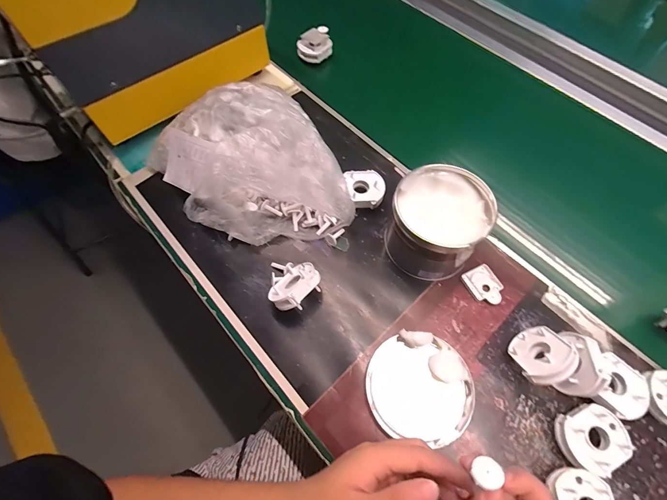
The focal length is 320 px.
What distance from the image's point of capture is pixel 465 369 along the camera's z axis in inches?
15.37

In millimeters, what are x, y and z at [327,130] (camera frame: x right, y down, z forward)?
(-10, -223, 603)

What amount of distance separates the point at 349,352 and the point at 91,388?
6.235ft

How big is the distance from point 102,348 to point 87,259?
0.654 m

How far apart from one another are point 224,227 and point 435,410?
373 mm

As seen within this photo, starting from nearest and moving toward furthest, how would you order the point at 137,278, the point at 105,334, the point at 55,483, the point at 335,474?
the point at 335,474
the point at 55,483
the point at 137,278
the point at 105,334

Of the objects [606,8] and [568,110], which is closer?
[568,110]

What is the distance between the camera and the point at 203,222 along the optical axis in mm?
447

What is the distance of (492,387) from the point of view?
38.9cm

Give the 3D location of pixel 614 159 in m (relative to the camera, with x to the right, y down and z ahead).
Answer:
(0.665, -0.213, 0.731)

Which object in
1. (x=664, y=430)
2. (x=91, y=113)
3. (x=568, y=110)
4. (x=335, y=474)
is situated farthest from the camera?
(x=568, y=110)

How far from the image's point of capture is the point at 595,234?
2.653ft

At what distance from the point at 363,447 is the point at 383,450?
0.054 ft

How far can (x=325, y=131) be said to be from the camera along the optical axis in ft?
1.968

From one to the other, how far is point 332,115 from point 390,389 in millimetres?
500

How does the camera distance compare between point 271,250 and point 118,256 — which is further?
point 118,256

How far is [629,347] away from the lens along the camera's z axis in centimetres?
40.6

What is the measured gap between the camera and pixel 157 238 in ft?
1.637

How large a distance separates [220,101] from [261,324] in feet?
1.044

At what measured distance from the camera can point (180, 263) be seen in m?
0.489

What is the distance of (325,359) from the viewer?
1.350 feet

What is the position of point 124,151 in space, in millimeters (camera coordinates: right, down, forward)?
(-369, -174, 587)

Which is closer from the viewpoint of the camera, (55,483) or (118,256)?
(55,483)
